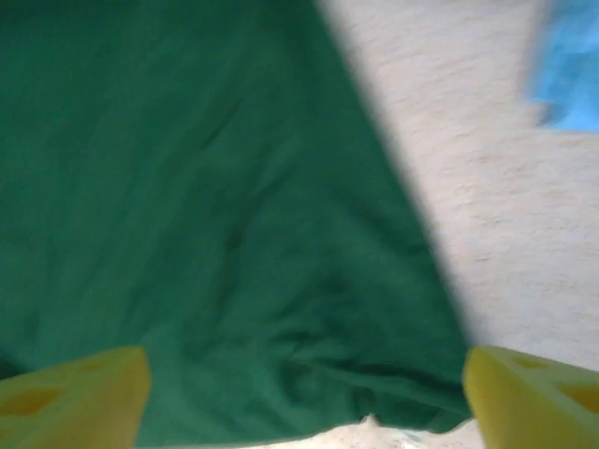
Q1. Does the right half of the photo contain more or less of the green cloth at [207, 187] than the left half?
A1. less

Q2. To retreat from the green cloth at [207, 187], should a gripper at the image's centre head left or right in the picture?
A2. right

